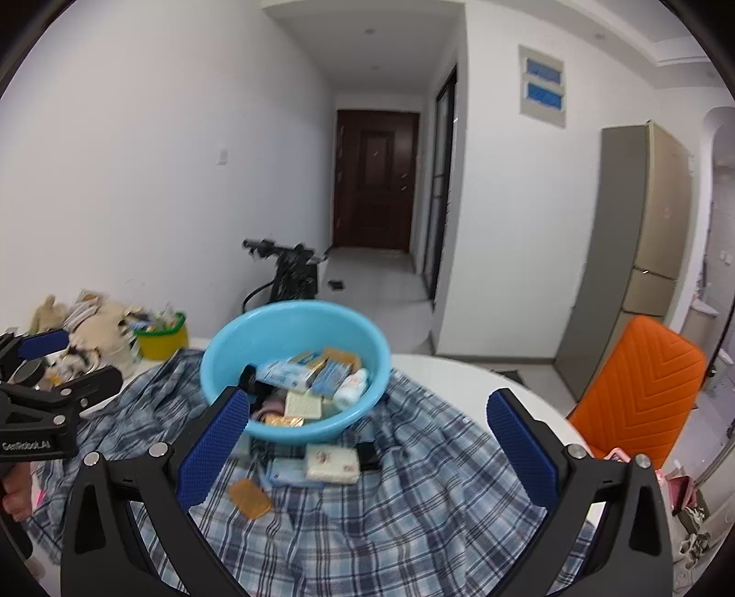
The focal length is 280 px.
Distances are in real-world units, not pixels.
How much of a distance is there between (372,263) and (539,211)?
8.505ft

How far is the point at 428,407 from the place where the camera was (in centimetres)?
49.4

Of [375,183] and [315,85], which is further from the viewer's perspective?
[375,183]

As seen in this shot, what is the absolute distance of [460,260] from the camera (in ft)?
5.111

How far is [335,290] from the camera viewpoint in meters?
2.880

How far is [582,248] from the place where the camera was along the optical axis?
1.404 metres

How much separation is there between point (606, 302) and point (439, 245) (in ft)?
5.411

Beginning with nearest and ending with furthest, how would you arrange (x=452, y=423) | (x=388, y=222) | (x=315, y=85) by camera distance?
(x=452, y=423) < (x=315, y=85) < (x=388, y=222)

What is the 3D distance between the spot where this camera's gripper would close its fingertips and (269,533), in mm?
301

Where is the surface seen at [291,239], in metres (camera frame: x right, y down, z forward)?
(-0.683, -0.626, 2.486)

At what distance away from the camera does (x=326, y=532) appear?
26.7 centimetres

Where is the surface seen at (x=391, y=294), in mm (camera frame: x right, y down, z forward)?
(263, -141, 2868)

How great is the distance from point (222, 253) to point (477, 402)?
1.403 metres

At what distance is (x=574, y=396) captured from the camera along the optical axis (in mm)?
1440

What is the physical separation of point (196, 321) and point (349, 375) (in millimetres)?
1080

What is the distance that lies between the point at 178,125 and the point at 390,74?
2.781 m

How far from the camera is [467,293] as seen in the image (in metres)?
1.644

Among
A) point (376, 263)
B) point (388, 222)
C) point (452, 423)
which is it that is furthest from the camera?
point (388, 222)

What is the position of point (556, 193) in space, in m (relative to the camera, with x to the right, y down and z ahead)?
(1.132, -0.680, 1.288)

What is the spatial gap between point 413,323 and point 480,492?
80.39 inches

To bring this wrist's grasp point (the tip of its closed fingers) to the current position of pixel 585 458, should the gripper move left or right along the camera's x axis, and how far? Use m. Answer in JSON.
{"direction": "right", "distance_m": 0.062}

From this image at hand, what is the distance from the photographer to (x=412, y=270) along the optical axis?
3.586 m

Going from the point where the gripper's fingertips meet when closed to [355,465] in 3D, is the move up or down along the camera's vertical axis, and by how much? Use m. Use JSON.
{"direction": "down", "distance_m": 0.186}

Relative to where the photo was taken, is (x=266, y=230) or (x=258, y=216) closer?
(x=258, y=216)

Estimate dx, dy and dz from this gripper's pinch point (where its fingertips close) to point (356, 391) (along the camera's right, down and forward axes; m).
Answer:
(-0.014, 0.084, 0.270)

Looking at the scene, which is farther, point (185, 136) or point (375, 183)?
point (375, 183)

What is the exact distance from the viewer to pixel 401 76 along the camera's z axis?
249.4 centimetres
